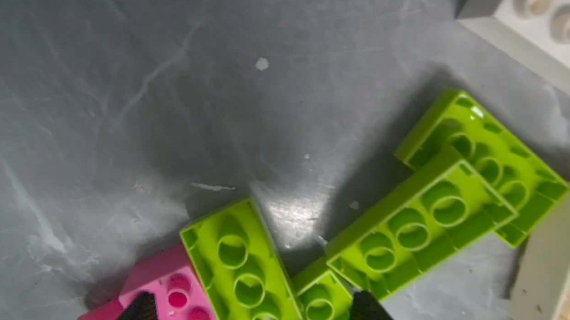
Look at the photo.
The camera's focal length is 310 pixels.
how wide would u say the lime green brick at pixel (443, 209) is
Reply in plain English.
The physical width of the lime green brick at pixel (443, 209) comes out to 3.2 cm.
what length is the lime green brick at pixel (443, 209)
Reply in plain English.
The physical length of the lime green brick at pixel (443, 209) comes to roughly 6.2 cm.
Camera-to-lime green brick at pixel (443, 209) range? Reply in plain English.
The range from the camera to the lime green brick at pixel (443, 209) is 11.5 cm.
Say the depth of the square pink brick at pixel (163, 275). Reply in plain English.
The square pink brick at pixel (163, 275) sits 11.8 cm from the camera.
